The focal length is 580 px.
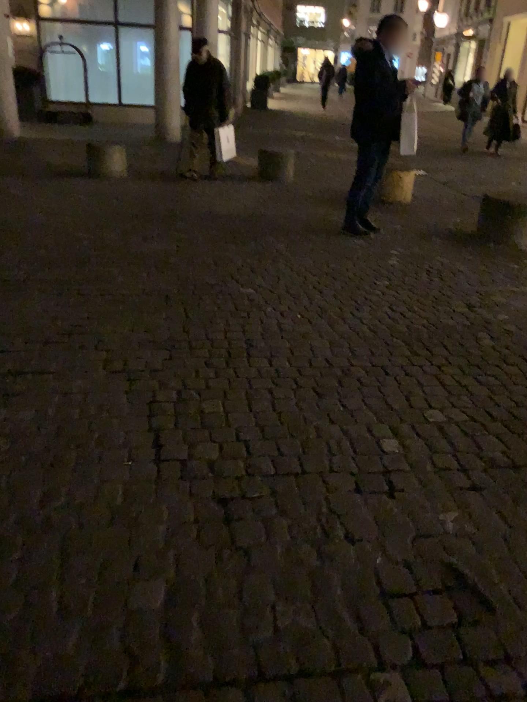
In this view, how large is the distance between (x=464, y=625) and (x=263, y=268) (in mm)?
3063

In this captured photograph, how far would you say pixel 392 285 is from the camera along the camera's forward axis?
4.07m

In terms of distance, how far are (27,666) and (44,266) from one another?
3.15 meters

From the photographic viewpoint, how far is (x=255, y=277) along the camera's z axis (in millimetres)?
4055

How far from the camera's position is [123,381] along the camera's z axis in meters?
2.57

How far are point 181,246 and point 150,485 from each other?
3007 mm

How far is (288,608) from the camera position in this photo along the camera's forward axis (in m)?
1.50

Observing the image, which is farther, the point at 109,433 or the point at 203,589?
the point at 109,433

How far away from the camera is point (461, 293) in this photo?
157 inches

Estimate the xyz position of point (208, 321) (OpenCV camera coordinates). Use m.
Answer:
(-0.30, -0.13, 3.27)

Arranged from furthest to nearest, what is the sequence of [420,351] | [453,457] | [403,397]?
[420,351], [403,397], [453,457]

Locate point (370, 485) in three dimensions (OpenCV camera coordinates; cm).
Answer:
(37, 49, 200)

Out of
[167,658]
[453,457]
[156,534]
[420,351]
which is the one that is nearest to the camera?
[167,658]

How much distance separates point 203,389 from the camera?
100 inches

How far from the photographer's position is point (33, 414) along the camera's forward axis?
2297 millimetres

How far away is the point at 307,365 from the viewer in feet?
9.27

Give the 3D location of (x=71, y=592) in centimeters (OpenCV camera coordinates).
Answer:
(-50, 65, 151)

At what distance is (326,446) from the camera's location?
2.19 meters

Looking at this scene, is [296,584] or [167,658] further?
[296,584]

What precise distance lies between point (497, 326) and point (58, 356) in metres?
2.45

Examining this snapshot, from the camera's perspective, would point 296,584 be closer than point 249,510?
Yes

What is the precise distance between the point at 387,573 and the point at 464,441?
0.83 metres

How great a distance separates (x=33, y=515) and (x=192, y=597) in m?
0.59
